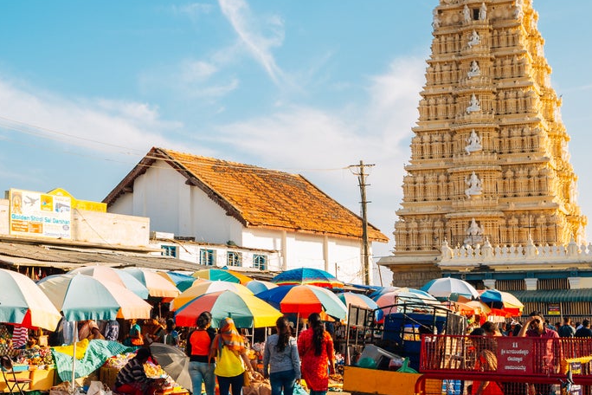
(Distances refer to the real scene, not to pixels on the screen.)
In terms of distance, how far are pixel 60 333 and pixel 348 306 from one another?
676cm

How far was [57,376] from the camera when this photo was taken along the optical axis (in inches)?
579

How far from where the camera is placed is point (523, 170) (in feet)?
138

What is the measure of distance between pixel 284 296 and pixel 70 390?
5.80 m

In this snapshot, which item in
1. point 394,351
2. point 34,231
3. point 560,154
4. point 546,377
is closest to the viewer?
point 546,377

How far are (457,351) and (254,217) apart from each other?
103ft

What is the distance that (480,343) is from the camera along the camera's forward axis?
9894 mm

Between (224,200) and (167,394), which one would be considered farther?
(224,200)

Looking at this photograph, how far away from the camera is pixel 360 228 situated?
164 feet

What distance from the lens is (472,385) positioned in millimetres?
9176

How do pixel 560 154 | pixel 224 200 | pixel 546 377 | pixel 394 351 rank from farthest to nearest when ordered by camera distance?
pixel 560 154 → pixel 224 200 → pixel 394 351 → pixel 546 377

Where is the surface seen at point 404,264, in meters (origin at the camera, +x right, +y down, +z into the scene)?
(5.40, 3.35, 42.96)

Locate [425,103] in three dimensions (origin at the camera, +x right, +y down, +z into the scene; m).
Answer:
(6.69, -4.89, 44.60)

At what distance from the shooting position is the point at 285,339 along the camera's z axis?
12.7m

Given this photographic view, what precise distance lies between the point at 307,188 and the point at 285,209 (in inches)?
263

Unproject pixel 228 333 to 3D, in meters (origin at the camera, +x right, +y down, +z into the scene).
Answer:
(-1.01, 2.00, 12.48)

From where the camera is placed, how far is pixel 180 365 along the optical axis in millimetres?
15285

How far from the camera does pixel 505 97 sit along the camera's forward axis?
142 ft

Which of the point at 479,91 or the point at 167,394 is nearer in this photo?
the point at 167,394

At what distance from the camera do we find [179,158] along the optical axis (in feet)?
141

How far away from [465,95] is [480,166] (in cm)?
392

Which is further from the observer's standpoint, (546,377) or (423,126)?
(423,126)

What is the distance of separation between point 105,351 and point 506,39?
3396cm
